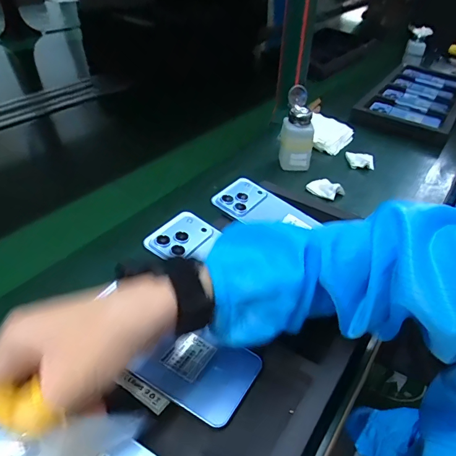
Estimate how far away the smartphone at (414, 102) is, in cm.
96.5
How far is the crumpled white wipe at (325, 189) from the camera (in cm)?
65.3
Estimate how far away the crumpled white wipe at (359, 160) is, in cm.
75.0
